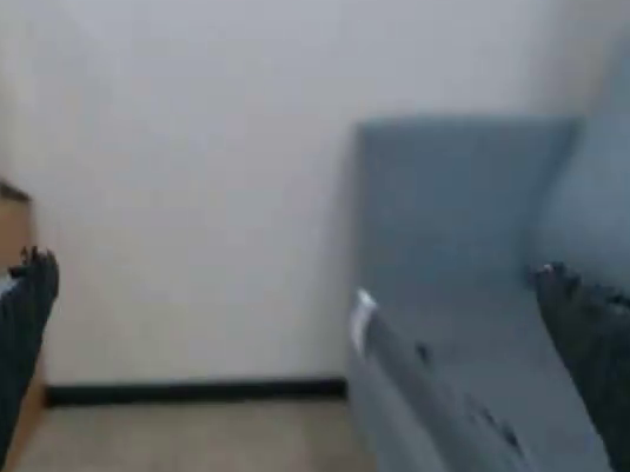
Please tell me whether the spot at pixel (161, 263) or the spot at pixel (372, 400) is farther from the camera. the spot at pixel (161, 263)
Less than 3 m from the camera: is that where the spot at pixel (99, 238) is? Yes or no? yes
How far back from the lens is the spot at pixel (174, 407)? about 1.49 m
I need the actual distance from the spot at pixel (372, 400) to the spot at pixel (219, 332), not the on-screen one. about 0.53 m
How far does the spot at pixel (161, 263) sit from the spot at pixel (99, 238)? about 0.17 m
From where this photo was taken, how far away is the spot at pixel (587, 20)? about 1.57 m
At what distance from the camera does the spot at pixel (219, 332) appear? about 1.52 m
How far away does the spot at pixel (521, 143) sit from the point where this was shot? about 1.41 m
